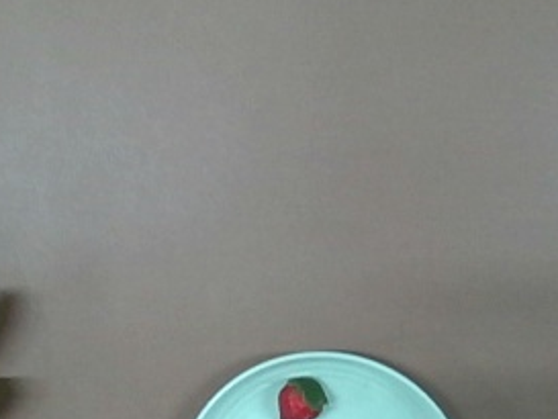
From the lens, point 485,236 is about 548 millimetres away.
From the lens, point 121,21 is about 557 millimetres away.
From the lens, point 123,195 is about 556 millimetres away.
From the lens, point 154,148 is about 556 millimetres away.
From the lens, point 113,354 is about 556 millimetres away.
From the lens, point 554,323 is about 545 millimetres away.
